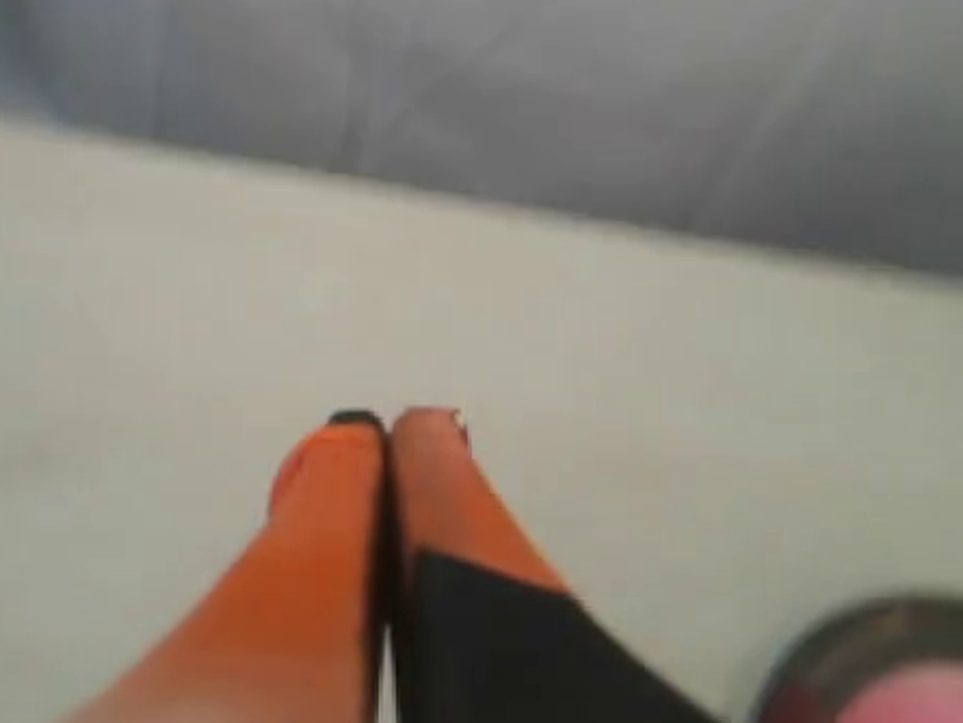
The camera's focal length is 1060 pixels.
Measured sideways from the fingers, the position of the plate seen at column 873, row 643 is 20.4 centimeters to the right.
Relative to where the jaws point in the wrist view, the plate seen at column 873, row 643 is 25.9 centimeters down.
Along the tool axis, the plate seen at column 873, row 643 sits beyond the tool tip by 25.7 centimeters.
